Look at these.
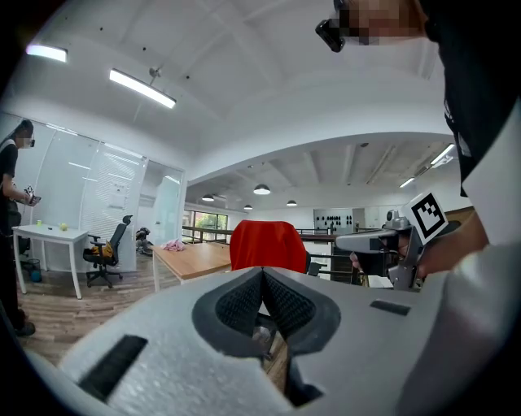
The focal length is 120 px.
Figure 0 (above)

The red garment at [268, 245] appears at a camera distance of 58cm.
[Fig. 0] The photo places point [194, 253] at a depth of 120cm.
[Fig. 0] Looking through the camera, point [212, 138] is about 278cm away.
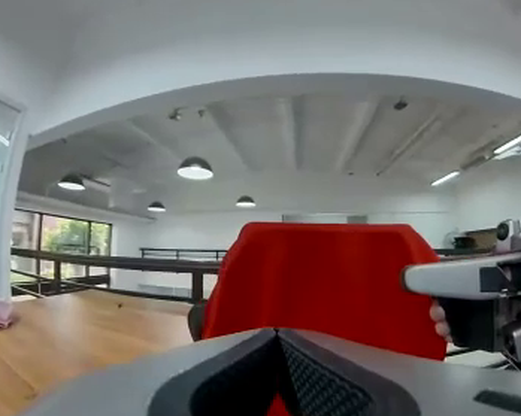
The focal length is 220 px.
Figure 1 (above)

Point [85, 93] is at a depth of 171cm.
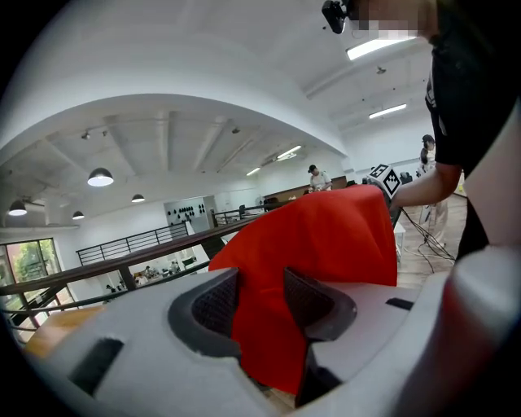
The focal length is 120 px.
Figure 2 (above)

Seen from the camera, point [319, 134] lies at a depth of 240cm.
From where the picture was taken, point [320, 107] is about 287cm away.
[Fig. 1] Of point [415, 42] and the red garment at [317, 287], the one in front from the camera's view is the red garment at [317, 287].
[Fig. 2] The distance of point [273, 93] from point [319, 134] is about 144cm.
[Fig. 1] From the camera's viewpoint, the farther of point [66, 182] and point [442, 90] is point [66, 182].
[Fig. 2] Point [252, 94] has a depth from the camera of 123cm.
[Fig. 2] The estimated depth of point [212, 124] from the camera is 327cm.
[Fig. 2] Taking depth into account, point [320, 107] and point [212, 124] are 336cm apart.
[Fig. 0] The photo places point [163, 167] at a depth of 241cm.
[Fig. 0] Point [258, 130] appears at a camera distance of 198cm.
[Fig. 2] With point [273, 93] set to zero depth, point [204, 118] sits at 136cm.
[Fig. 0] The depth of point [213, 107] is 234cm.
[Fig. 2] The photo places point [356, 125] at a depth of 371cm.
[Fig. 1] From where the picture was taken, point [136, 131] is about 438cm away.
